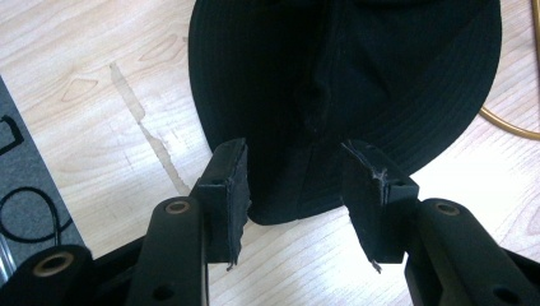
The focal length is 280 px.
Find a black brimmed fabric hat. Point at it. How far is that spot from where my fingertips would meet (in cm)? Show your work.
Where the fingertips would meet: at (293, 171), depth ≈ 11.4 cm
Black brimmed fabric hat: at (417, 58), depth ≈ 15.7 cm
Ahead = object depth - fingertip depth = 15.7 - 11.4 = 4.3 cm
Right of the fingertips ≈ 7.4 cm
Down from the fingertips ≈ -6.2 cm
Total distance = √(ahead² + right² + down²) = √(4.3² + 7.4² + (-6.2)²) = 10.6 cm
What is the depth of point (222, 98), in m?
0.211
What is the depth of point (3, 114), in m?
0.882
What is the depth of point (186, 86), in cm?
22.4
